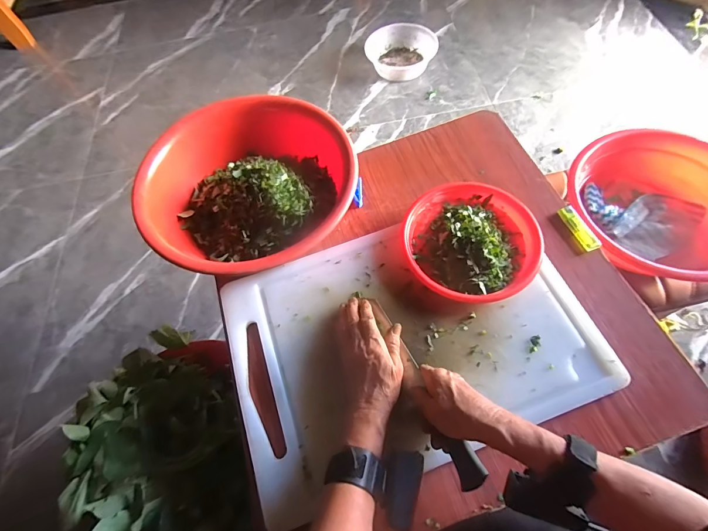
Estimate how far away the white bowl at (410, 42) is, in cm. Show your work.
Edge pixels: (364, 49), (438, 49)
Physical size ≈ 31.8 cm
Apparent size = 438 - 364 = 74 px
Focal length ≈ 350 px
Depth = focal length × physical size / apparent size = 350 × 31.8 / 74 = 150.4 cm
